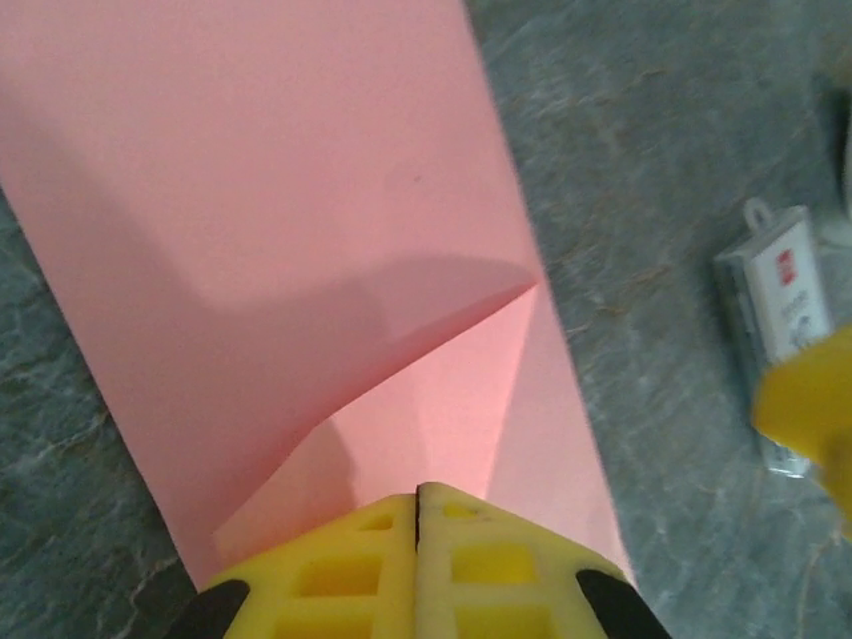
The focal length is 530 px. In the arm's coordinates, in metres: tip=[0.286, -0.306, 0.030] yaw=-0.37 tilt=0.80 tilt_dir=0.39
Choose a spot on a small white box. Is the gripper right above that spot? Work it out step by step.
Small white box: at (786, 300)
Spot straight below the gripper: (381, 496)
Offset right in the picture: about 0.163 m
Offset up in the picture: about 0.046 m
Picture right, in the arm's axes = (cos(yaw), sin(yaw)) = (cos(-0.37), sin(-0.37)) = (0.932, -0.362)
Picture up, in the arm's axes = (-sin(yaw), cos(yaw)) = (0.362, 0.932)
Move = offset right * picture right + offset up * picture up = 0.163 * (0.932, -0.362) + 0.046 * (0.362, 0.932) = (0.169, -0.016) m
New position = tip + move = (0.286, -0.306) + (0.169, -0.016) = (0.455, -0.322) m
Distance to move = sqrt(0.169^2 + (-0.016)^2) = 0.170 m
Lined up (within 0.02 m)? 0.170 >= 0.02, so no
